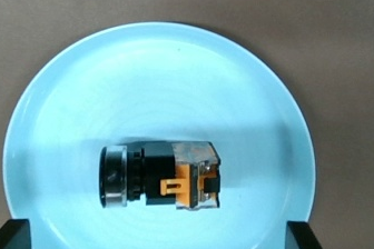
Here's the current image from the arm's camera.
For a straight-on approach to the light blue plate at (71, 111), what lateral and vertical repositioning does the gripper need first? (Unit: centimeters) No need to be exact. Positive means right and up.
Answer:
(-6, +3)
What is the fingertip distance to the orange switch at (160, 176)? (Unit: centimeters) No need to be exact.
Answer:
7
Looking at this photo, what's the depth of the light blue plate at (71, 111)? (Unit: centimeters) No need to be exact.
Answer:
26
